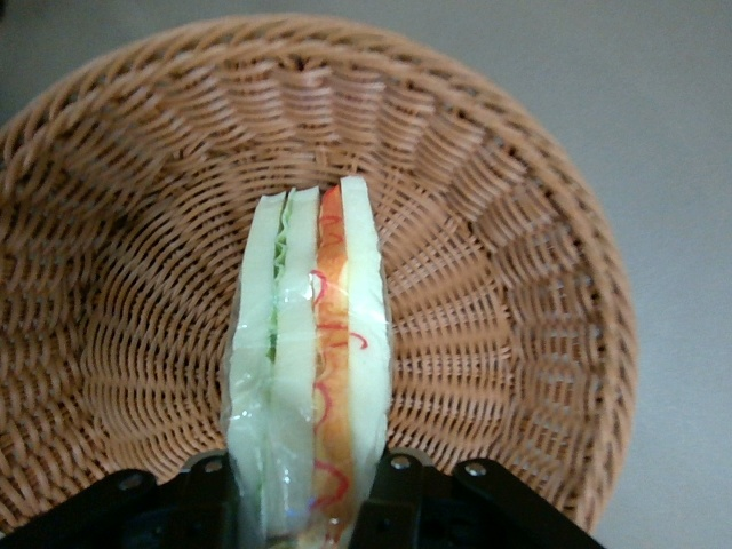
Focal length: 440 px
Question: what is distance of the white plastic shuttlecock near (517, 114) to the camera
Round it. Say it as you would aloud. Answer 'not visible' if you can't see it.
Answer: not visible

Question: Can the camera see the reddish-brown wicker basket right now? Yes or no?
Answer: Yes.

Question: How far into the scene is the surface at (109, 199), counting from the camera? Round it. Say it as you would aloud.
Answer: Eight inches.

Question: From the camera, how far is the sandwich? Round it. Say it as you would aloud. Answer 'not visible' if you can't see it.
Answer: Five inches.

